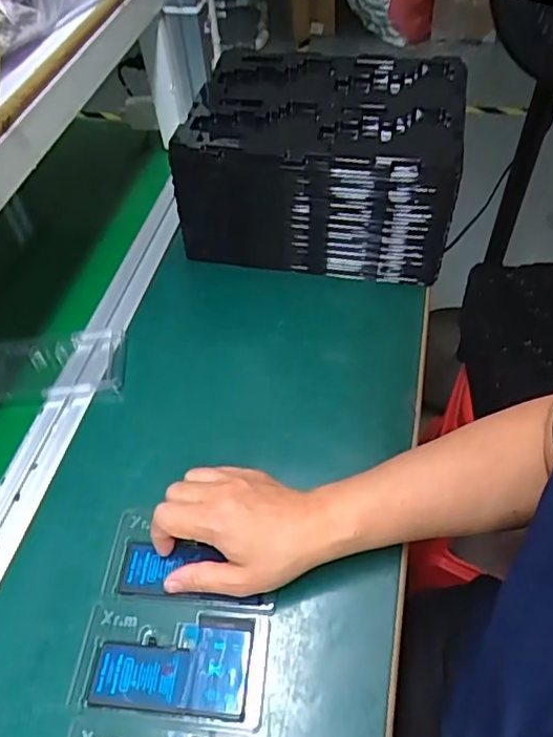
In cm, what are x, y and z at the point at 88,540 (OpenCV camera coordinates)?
(-14.9, 13.6, 47.9)

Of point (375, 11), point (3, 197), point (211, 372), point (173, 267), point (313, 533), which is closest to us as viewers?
point (313, 533)

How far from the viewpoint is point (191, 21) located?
708mm

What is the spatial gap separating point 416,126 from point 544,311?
1.101 ft

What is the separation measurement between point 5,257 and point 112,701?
2.846 ft

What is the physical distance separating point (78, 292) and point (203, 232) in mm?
579

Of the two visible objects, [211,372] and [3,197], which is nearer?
[3,197]

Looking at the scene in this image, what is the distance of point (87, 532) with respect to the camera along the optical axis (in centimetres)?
48.3

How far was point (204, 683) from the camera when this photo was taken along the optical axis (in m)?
0.400

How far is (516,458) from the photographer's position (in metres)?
0.442

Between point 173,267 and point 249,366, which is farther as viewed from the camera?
point 173,267

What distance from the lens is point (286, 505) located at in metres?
0.434

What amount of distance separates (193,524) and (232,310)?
27.8 centimetres

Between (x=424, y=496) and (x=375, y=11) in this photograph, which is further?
(x=375, y=11)

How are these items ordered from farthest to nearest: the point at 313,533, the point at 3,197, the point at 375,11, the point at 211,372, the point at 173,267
the point at 375,11, the point at 173,267, the point at 211,372, the point at 3,197, the point at 313,533

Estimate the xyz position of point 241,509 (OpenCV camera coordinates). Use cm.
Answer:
(-2.4, 9.9, 42.2)

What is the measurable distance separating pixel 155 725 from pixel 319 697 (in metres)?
0.107

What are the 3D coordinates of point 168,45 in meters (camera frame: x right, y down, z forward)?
(-0.134, -0.400, 0.756)

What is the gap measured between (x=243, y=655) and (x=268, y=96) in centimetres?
53.4

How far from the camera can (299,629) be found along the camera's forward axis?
42.6cm

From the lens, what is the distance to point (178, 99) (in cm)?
79.2

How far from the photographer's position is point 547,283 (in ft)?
2.668

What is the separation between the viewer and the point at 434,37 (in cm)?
190.0
